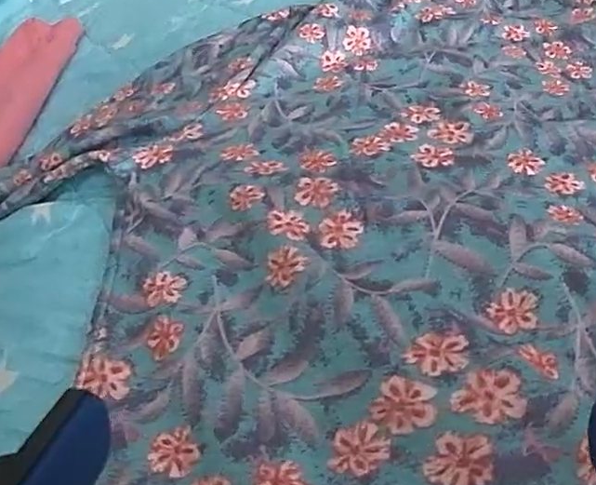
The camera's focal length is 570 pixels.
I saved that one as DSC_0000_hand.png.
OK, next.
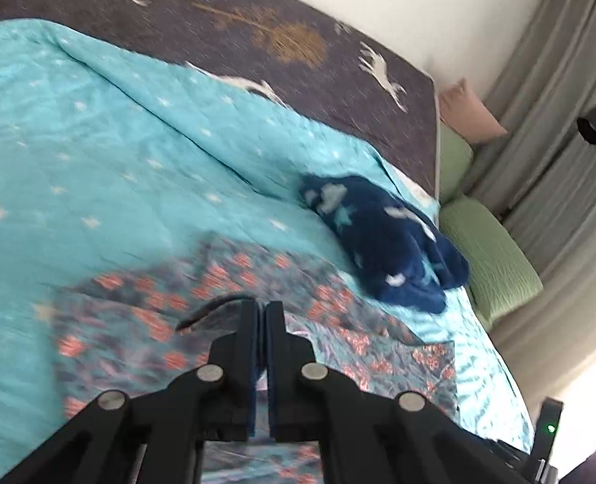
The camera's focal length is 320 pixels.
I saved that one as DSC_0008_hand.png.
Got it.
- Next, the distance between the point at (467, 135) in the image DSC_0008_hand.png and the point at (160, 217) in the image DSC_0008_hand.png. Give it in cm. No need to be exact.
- 146 centimeters
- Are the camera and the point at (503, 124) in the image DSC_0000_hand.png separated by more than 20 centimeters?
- yep
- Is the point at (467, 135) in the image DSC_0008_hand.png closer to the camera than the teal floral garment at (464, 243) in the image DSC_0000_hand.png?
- nope
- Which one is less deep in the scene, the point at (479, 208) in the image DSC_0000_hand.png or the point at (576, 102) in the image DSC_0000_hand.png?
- the point at (479, 208) in the image DSC_0000_hand.png
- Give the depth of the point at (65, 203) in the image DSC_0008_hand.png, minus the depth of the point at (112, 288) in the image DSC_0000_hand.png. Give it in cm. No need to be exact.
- 5 centimeters
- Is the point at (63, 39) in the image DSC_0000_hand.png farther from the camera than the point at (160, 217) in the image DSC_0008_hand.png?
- yep
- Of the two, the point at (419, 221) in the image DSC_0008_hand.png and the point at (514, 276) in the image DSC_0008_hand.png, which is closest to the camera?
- the point at (419, 221) in the image DSC_0008_hand.png
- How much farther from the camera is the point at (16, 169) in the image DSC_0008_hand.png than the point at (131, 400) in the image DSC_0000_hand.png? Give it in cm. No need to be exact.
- 9 centimeters
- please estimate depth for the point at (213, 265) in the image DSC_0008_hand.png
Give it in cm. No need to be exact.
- 32 centimeters
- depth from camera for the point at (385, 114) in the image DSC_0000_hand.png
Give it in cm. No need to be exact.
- 30 centimeters
